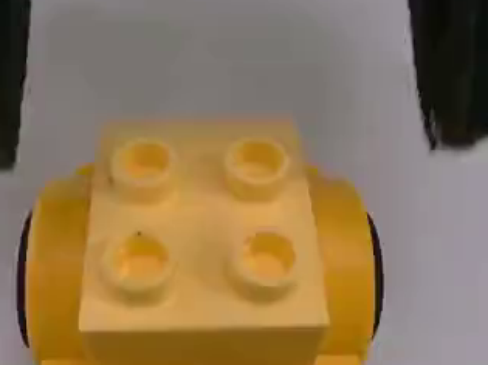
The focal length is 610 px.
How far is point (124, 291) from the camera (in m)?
0.079
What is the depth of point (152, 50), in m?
0.171
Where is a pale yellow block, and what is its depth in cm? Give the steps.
Pixel: (202, 289)
Endpoints: (85, 252), (318, 252)
Span in the image = 318 - 85 = 233 px
Physical span ≈ 3.2 cm
Distance from the camera = focal length × physical span / span in the image = 610 × 3.2 / 233 = 8.4 cm
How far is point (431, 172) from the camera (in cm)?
15.0
